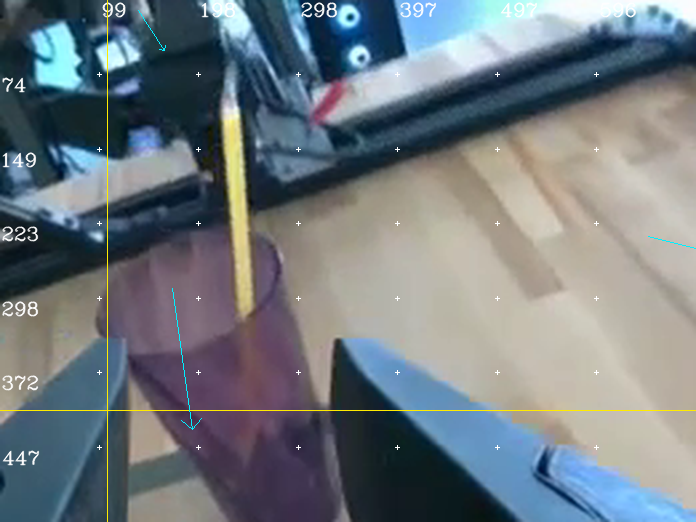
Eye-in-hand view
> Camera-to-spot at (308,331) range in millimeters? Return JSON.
{"estimate_mm": 591}
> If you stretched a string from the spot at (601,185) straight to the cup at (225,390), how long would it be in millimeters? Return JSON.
{"estimate_mm": 361}
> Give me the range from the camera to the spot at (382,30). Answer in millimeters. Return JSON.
{"estimate_mm": 2268}
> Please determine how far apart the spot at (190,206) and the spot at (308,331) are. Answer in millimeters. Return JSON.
{"estimate_mm": 195}
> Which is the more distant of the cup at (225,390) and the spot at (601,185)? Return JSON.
{"estimate": "spot at (601,185)"}
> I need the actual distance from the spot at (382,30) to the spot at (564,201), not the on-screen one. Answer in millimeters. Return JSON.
{"estimate_mm": 1725}
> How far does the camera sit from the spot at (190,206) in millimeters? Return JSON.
{"estimate_mm": 726}
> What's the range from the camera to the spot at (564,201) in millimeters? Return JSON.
{"estimate_mm": 634}
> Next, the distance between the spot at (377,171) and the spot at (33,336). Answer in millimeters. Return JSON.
{"estimate_mm": 310}
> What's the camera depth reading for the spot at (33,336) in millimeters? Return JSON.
{"estimate_mm": 661}
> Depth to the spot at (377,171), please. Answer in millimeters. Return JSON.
{"estimate_mm": 729}
